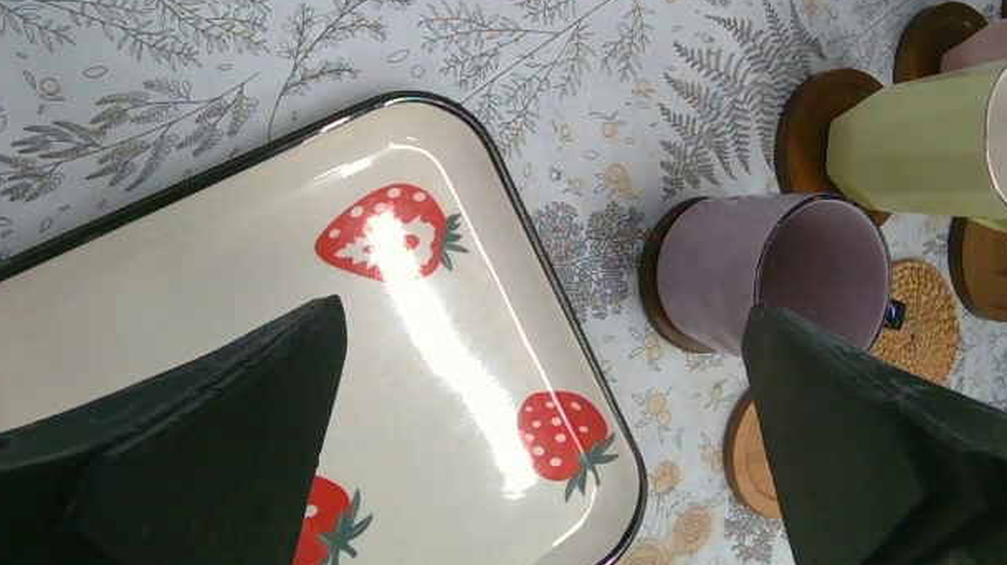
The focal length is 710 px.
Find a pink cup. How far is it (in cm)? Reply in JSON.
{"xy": [802, 245], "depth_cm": 37.6}
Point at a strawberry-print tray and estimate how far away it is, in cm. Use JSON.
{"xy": [477, 496], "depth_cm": 35.3}
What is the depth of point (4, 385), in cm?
26.6
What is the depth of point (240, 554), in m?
0.099
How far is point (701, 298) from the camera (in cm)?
35.4
